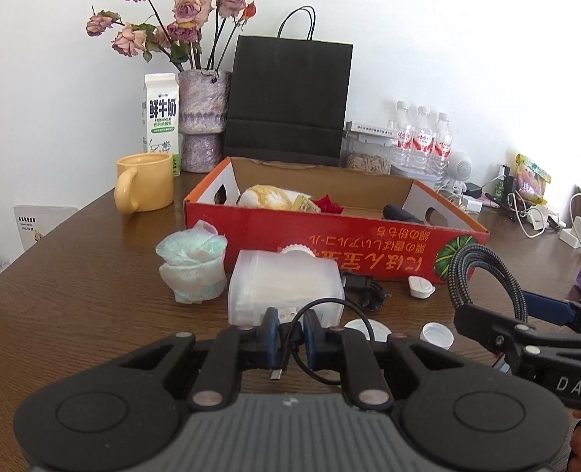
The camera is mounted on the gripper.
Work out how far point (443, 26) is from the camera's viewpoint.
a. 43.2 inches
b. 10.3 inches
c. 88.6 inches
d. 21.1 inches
d. 21.1 inches
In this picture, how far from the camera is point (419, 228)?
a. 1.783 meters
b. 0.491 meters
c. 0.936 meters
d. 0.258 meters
d. 0.258 meters
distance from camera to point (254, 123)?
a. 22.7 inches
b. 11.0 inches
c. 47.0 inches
a. 22.7 inches
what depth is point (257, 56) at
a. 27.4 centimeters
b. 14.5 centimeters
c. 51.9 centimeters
c. 51.9 centimeters
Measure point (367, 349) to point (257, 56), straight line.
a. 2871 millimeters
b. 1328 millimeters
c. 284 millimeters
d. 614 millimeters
d. 614 millimeters
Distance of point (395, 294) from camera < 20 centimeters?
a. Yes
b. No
b. No
